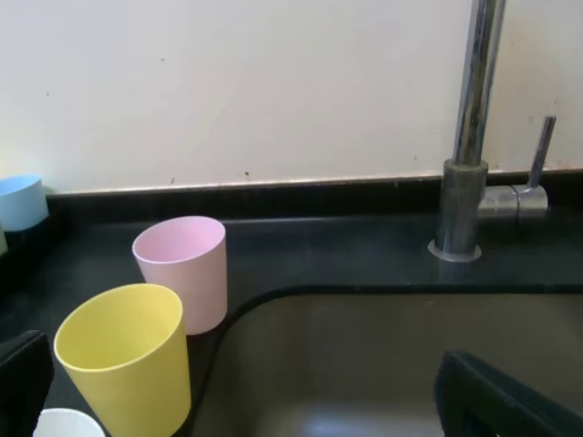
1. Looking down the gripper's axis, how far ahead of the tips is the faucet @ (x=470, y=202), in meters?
0.266 m
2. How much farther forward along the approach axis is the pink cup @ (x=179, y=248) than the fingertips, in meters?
0.236 m
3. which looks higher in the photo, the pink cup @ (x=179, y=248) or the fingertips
The pink cup @ (x=179, y=248)
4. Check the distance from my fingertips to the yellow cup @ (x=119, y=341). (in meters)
0.197 m
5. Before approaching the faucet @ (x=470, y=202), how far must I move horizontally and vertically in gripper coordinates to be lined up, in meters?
Right 0.205 m and down 0.081 m
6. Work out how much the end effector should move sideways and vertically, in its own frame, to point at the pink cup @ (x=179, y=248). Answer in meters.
Left 0.063 m and down 0.116 m
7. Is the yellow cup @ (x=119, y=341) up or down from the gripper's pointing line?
Down
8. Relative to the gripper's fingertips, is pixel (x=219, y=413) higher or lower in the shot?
Lower
